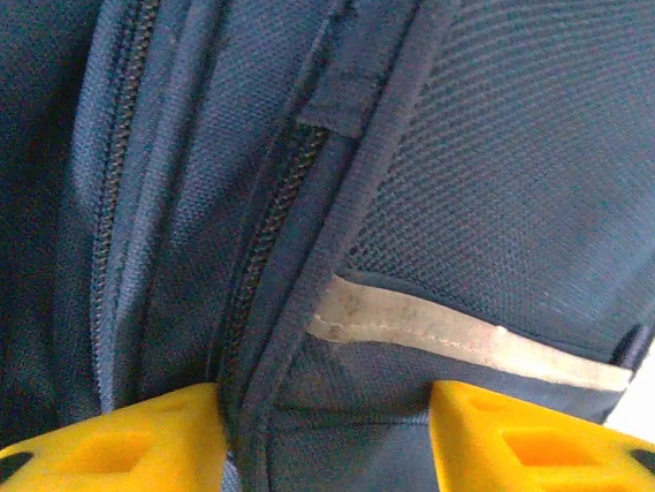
Q1. If I'm looking through this camera, how far away is pixel (69, 273)? Roughly is fine. Don't use digits.
A1. eight centimetres

Q2. Can you estimate how far pixel (625, 446) is from pixel (141, 120)? Roughly is fine. Don't use digits.
A2. eight centimetres

Q3. Check: pixel (147, 433) nearer than 12 centimetres to camera? Reply YES or NO.
A3. YES

Q4. Are the camera and pixel (557, 91) separated by more than 4 centimetres? Reply YES or NO.
A4. YES

Q5. Distance of pixel (141, 120) from camera < 15 centimetres? Reply YES or NO.
A5. YES

